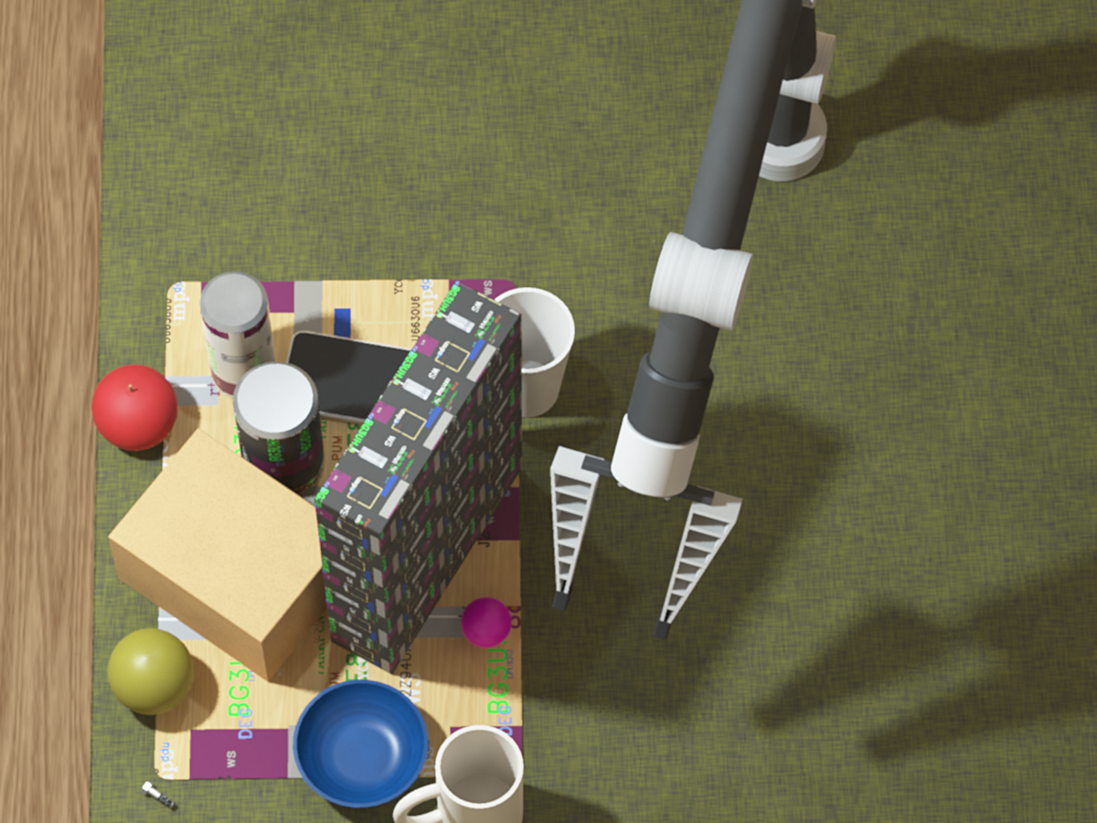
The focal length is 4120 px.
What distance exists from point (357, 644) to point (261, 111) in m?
0.496

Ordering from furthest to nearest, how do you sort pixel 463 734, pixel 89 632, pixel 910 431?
1. pixel 89 632
2. pixel 910 431
3. pixel 463 734

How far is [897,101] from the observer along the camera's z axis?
3439mm

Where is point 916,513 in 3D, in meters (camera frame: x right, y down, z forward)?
(0.294, 0.081, 3.286)

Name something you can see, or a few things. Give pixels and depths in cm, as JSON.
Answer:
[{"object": "bolt", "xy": [156, 795], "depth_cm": 317.8}]

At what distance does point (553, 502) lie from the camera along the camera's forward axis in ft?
9.839

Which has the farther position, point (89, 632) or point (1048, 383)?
point (89, 632)

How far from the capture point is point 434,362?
3.019 meters

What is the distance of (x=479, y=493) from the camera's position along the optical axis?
3.198 metres

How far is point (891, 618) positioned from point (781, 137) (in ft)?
1.354

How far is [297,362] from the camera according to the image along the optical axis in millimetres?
3326

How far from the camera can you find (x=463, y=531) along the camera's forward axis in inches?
126.38

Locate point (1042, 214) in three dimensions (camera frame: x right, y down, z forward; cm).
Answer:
(40.7, -16.2, 339.6)

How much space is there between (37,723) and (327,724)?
41.87 inches

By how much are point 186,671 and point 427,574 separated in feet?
0.657

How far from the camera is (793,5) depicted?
9.702 ft

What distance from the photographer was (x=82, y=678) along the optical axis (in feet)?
13.846

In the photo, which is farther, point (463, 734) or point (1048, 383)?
point (1048, 383)
